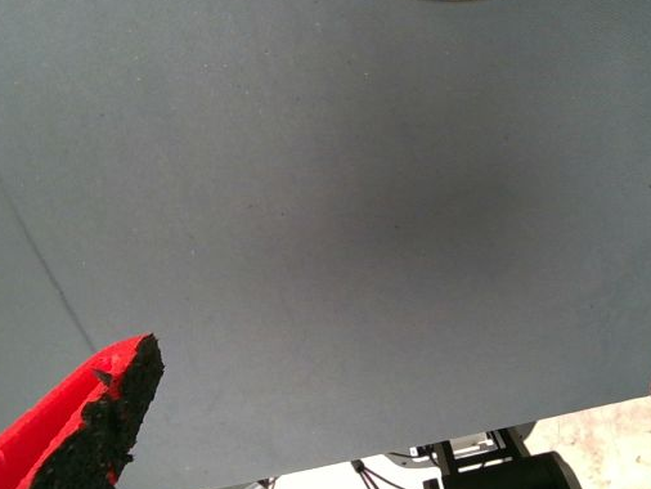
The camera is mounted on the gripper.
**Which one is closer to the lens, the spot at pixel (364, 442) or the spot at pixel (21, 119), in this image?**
The spot at pixel (21, 119)

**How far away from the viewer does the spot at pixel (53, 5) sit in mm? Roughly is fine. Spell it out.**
Two hundred thirteen millimetres

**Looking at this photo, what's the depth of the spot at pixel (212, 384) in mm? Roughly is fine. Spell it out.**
Two hundred ninety-six millimetres

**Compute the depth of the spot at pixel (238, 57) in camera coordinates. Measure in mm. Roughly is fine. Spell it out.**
Two hundred nineteen millimetres

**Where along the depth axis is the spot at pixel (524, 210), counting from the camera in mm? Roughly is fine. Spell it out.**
Two hundred forty-eight millimetres

